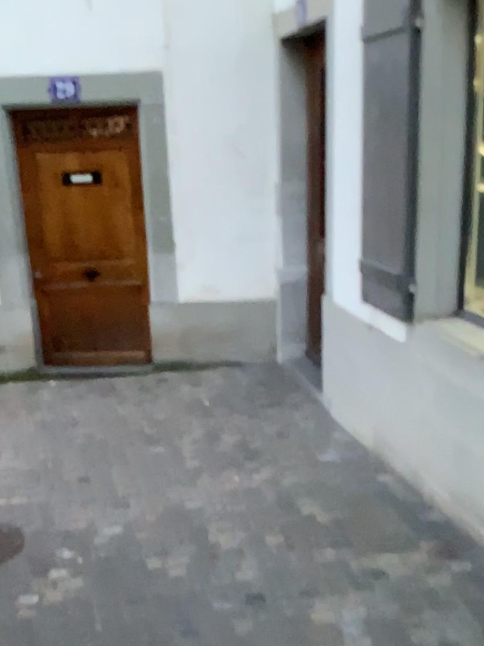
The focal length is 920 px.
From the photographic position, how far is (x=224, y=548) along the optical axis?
366cm

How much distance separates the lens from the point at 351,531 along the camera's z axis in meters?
3.76

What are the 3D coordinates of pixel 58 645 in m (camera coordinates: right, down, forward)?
(-0.60, 1.05, 2.93)

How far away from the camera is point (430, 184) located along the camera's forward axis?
397cm

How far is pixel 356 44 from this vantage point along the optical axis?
453cm

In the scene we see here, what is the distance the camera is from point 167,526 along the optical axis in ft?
12.9

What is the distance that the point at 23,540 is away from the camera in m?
3.91

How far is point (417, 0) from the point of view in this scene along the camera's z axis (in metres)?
3.90

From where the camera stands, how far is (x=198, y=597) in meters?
3.22

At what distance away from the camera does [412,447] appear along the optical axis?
13.9 feet
